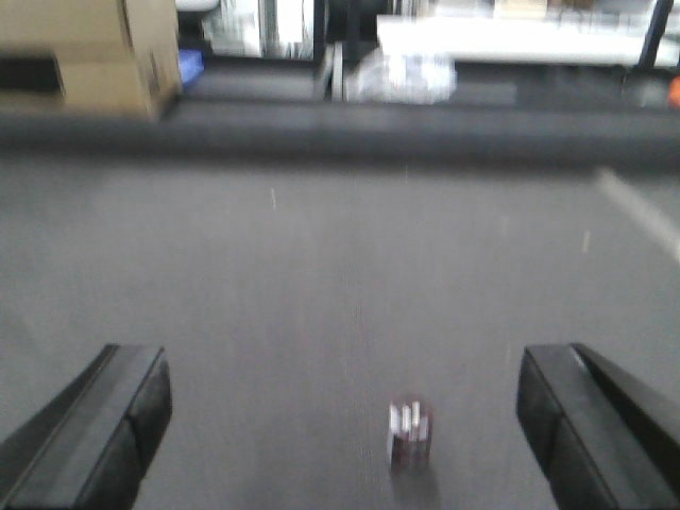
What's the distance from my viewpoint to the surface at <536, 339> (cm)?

about 50.6 cm

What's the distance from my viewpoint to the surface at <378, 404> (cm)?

about 43.0 cm

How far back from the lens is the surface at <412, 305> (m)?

about 0.543 m

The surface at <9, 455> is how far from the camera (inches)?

about 3.0 in

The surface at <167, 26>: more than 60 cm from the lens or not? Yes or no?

yes

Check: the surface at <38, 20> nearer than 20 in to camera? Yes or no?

no

